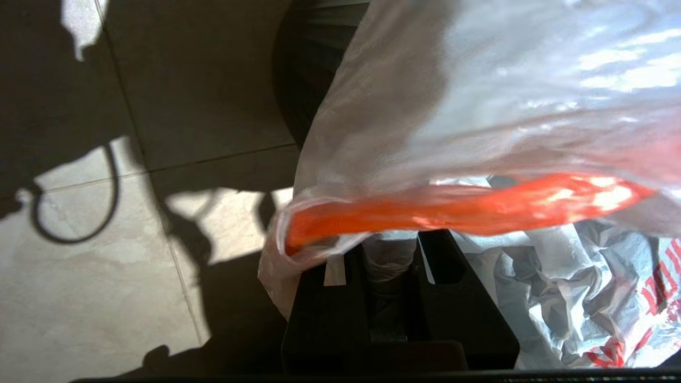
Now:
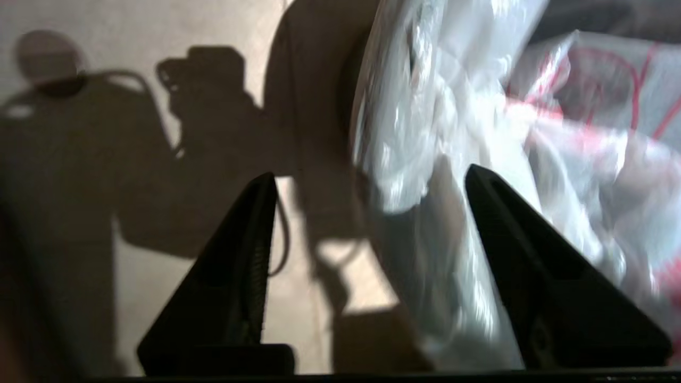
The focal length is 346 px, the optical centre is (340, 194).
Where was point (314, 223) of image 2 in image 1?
[160, 178]
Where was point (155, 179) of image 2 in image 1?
out of view
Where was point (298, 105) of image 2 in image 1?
[112, 40]
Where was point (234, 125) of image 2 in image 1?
[21, 65]
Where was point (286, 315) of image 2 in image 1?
[144, 279]
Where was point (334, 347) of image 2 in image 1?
[205, 300]
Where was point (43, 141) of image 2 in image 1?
out of view
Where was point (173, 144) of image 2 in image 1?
out of view
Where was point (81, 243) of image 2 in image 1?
out of view
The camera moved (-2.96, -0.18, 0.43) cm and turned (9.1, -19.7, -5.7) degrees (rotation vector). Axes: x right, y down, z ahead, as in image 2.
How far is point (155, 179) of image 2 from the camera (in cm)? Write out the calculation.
In image 1: out of view, so can't triangulate
Depth ≈ 37.8 cm
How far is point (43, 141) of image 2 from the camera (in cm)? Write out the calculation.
In image 1: out of view, so can't triangulate
Depth ≈ 35.2 cm
